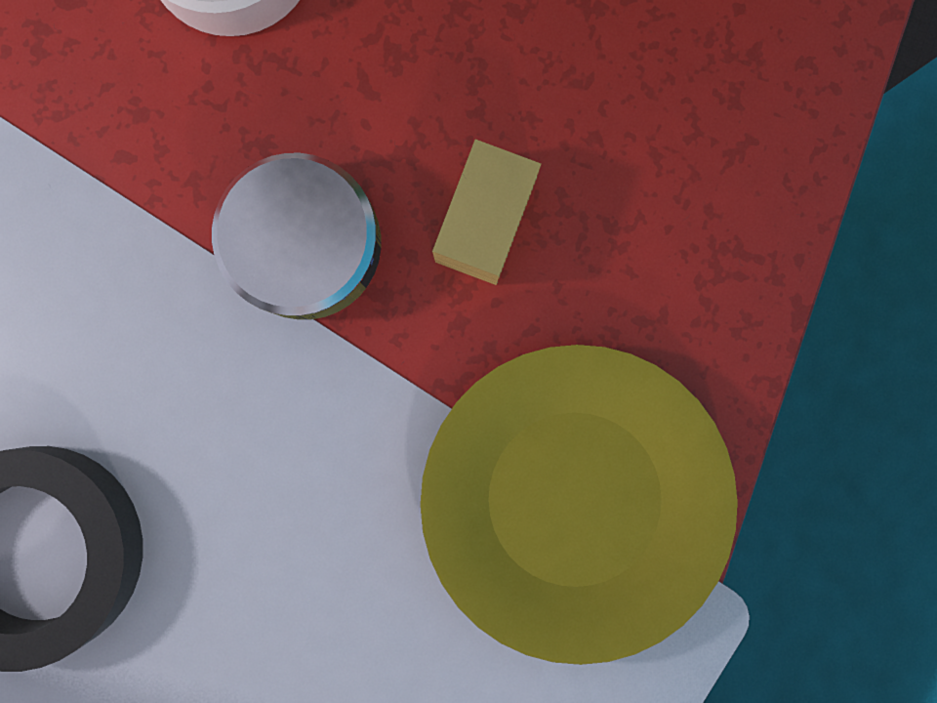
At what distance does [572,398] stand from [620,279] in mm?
73

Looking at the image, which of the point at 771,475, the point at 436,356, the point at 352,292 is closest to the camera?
the point at 352,292

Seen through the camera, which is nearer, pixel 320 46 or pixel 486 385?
pixel 486 385

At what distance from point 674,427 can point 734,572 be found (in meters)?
0.579

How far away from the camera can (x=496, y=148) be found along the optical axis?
0.397 m

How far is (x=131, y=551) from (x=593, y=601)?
248 millimetres

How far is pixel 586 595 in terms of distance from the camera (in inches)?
16.36

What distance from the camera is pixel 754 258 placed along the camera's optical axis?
1.413ft

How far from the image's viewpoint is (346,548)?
0.422m

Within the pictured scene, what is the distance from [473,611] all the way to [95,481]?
0.687 feet

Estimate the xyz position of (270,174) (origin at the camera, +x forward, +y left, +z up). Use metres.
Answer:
(0.396, 0.102, 0.091)

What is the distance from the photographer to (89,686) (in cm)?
41.9

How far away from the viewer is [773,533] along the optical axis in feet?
2.766

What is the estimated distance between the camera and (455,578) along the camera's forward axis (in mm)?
405

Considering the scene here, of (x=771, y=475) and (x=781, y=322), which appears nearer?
(x=781, y=322)

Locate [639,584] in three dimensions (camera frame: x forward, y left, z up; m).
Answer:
(0.413, -0.092, -0.125)

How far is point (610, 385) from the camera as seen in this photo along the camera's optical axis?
1.359ft
